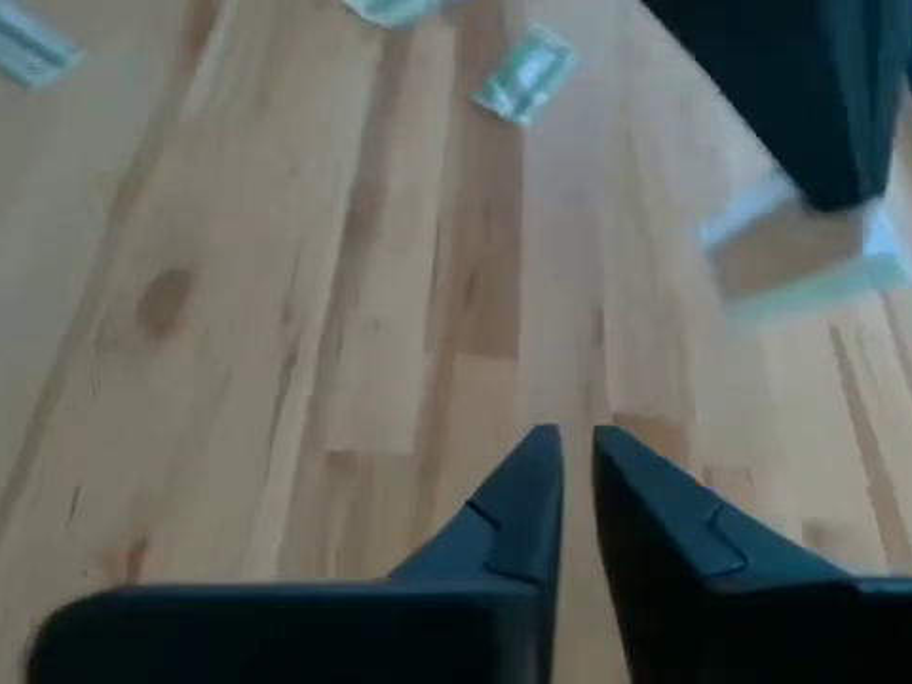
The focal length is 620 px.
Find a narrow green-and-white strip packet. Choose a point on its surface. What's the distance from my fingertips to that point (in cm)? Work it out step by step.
Where the fingertips would meet: pixel (584, 449), depth ≈ 10.9 cm
Narrow green-and-white strip packet: pixel (523, 84), depth ≈ 37.6 cm
Forward = object depth − fingertip depth = 37.6 − 10.9 = 26.7 cm
Right of the fingertips ≈ -1.2 cm
Down from the fingertips ≈ -17.7 cm
Distance = √(forward² + right² + down²) = √(26.7² + (-1.2)² + (-17.7)²) = 32.1 cm
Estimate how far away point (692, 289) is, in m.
0.333
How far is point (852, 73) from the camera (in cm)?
12.6
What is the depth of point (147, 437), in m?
0.230
